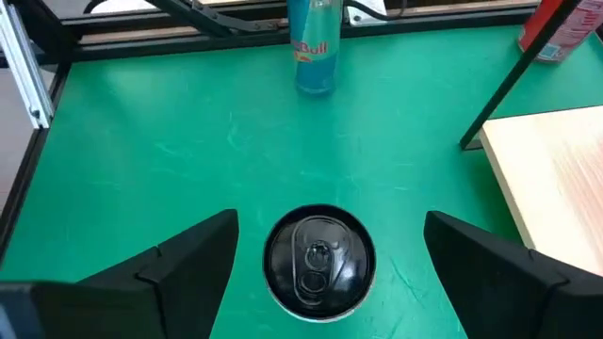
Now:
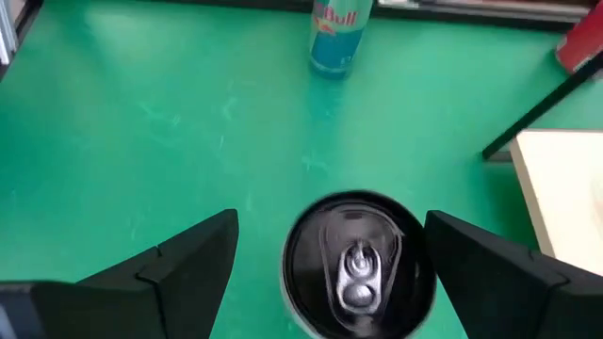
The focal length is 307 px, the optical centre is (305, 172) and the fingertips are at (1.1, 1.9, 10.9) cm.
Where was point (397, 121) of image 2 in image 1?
[380, 127]
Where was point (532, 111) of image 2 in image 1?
[491, 103]
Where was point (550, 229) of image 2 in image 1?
[523, 212]
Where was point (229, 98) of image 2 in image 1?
[231, 128]
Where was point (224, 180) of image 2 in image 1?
[236, 200]
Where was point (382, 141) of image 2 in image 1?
[370, 146]
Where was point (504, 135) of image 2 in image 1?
[473, 125]
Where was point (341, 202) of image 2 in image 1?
[306, 215]
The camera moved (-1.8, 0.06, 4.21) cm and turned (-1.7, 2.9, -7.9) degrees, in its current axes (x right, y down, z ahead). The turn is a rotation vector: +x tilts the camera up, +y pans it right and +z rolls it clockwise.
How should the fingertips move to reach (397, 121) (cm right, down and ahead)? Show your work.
Same point in image 1: (380, 127)
Lens distortion: small
With the camera's turn undone = (380, 127) rotated by (1.7, -2.9, 7.9) degrees = (370, 128)
Disparity in x = 370 - 397 = -27 px
Pixels from centre = 370 - 305 = 65 px
Depth = (focal length · move right - pixels from centre · move ahead) / disparity = (307 · (-1.8) - 65 · 4.21) / (-27) = (-552.6 - 273.65) / (-27) = -826.25 / (-27) = 30.6 cm
Right of the camera = (x - centre x) · depth / focal length = (397 - 305) · 30.6 / 307 = 9.2 cm
Down from the camera = (y - centre y) · depth / focal length = (121 - 172) · 30.6 / 307 = -5.1 cm
From the fingertips = (right, down, depth) - fingertips = (9.2, -5.1, 30.6) - (1.1, 1.9, 10.9) = (8.1, -7.0, 19.7) cm
Would the fingertips close on that exact spot? no
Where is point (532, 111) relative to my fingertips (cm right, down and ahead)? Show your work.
Same point in image 1: (491, 103)
Lens distortion: small
With the camera's turn undone = (491, 103) rotated by (1.7, -2.9, 7.9) degrees = (479, 120)
Disparity in x = 479 - 532 = -53 px
Pixels from centre = 479 - 305 = 174 px
Depth = (focal length · move right - pixels from centre · move ahead) / disparity = (307 · (-1.8) - 174 · 4.21) / (-53) = (-552.6 - 732.54) / (-53) = -1285.14 / (-53) = 24.2 cm
Right of the camera ≈ 18.1 cm
Down from the camera ≈ -4.9 cm
From the fingertips = (right, down, depth) - fingertips = (18.1, -4.9, 24.2) - (1.1, 1.9, 10.9) = (17.0, -6.8, 13.3) cm
Would the fingertips close on that exact spot? no
